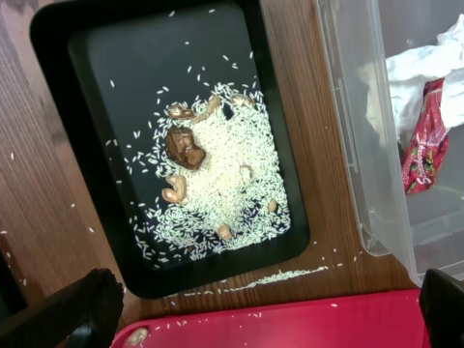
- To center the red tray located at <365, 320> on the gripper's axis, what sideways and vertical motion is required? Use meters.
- right: 0.122 meters; down: 0.273 meters
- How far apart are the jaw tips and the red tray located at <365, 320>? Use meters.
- 0.365 meters
